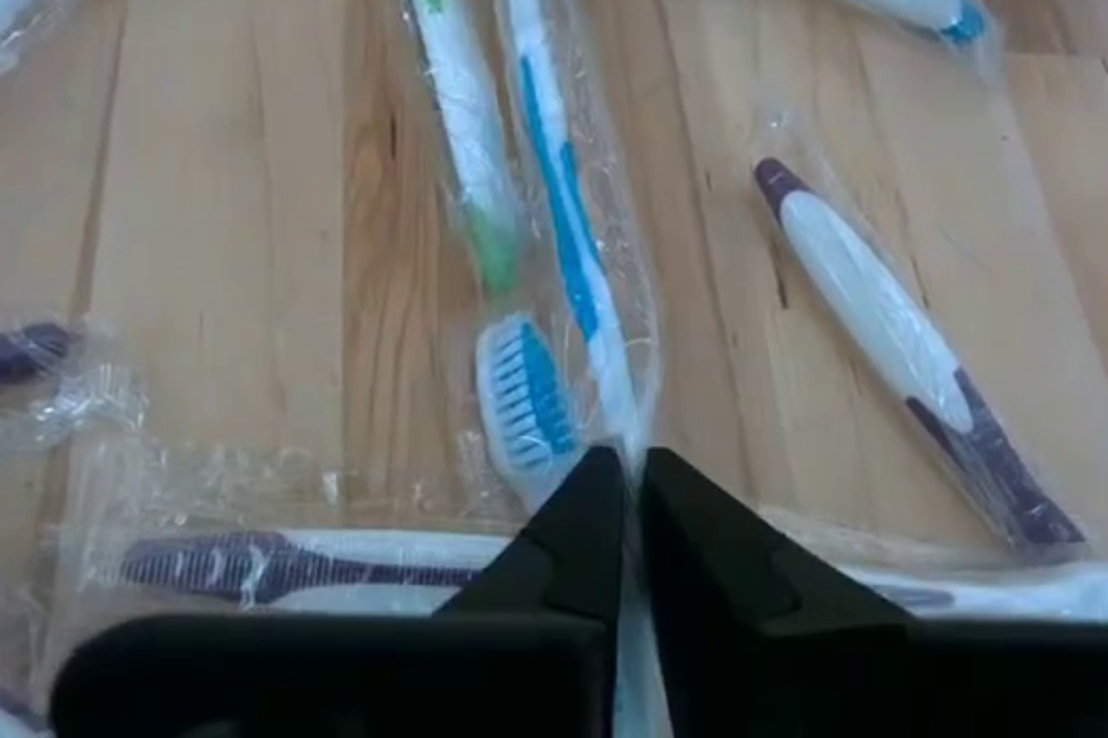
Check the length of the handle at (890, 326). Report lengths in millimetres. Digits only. 101
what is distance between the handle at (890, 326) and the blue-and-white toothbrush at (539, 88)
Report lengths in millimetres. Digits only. 92
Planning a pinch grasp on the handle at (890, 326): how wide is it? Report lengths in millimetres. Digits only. 15
